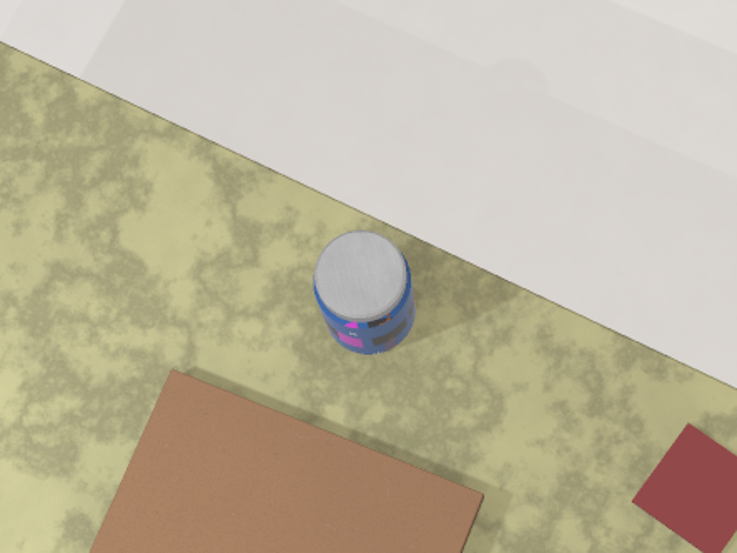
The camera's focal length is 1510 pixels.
Prompt: Report the point-to-point distance between the spot at <403, 308> and the spot at <351, 192>. (Unit: cm)
Response: 105.2

Prompt: How far off is the tile @ <701, 492> from the jar @ <365, 292>, in cm?
Response: 28.2

Prompt: Of the spot at <351, 192> and the tile @ <701, 492>, which sits deeper in the scene?
Response: spot at <351, 192>

Prompt: The jar @ <365, 292> is how far from the camera, in cm?
Response: 103.9

Prompt: Can you tell how far the spot at <353, 245> is from the camera, in cm?
Response: 104.9

Prompt: Measure the straight-line distance from the spot at <370, 204> to the spot at <353, 245>. (Unit: cm)
Response: 105.0

Prompt: At what distance from the camera does the spot at <207, 545> appear, in cm?
Response: 107.6

